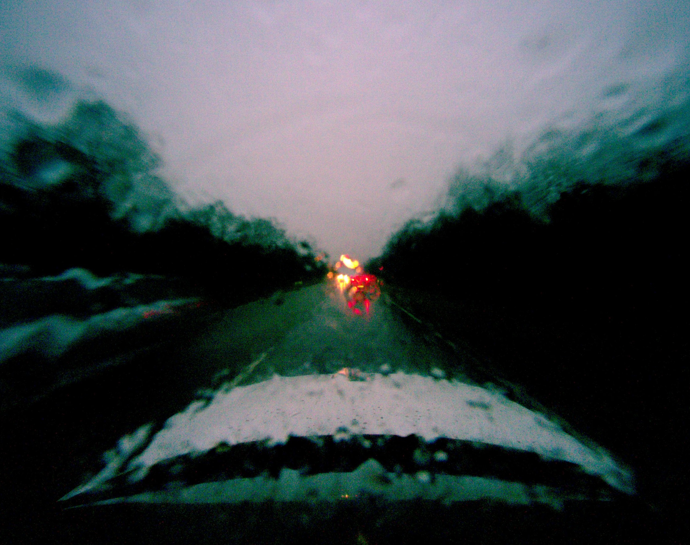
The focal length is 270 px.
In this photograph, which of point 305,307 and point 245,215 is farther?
point 245,215

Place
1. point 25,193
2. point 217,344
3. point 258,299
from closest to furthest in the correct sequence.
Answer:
point 217,344
point 25,193
point 258,299

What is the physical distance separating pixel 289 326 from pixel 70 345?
533 cm

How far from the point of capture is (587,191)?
12.6 meters

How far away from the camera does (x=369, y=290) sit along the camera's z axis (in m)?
21.8

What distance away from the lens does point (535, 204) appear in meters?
14.7

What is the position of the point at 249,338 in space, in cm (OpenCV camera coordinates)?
(-230, 157, 649)

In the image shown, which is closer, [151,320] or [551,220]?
[151,320]

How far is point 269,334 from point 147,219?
40.4 ft

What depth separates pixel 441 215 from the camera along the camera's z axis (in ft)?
64.8

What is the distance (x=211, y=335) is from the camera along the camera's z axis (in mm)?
5466

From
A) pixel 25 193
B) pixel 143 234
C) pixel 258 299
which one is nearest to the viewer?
pixel 25 193

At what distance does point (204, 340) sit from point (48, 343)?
2.66 metres

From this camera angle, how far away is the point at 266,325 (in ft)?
25.9

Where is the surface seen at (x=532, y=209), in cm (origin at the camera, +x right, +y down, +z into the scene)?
(1061, -352, 1500)

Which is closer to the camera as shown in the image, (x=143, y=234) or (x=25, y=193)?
(x=25, y=193)

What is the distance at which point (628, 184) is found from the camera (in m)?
9.70

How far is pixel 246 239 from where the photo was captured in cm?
2616

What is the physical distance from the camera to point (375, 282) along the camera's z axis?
3152cm

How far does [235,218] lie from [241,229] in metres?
1.41

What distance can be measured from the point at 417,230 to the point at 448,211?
708 inches

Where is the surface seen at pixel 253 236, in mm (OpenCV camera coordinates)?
(-8989, -3480, 26562)

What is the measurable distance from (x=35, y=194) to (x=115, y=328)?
32.9 ft
